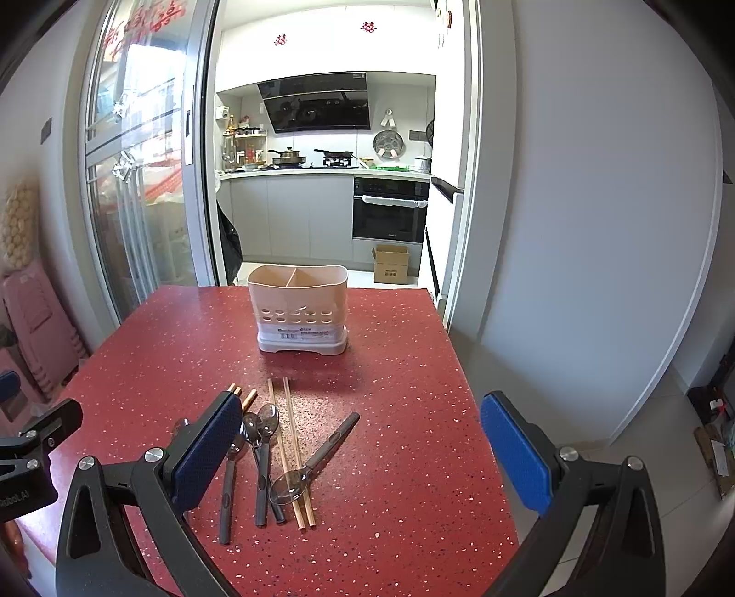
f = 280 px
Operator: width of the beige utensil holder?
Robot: 0.153 m.
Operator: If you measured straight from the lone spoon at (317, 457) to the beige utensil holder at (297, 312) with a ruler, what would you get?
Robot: 0.220 m.
